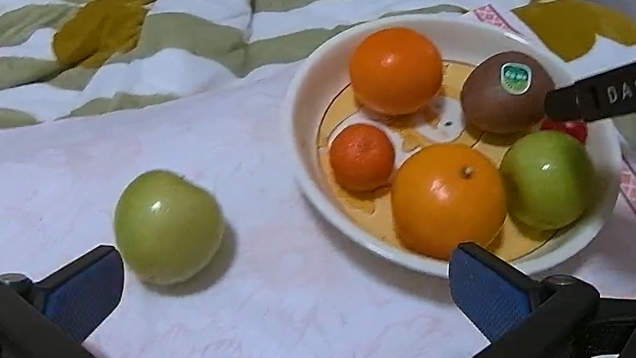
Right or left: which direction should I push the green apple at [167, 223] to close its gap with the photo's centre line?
Right.
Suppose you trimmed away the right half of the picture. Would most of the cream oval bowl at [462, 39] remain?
No.
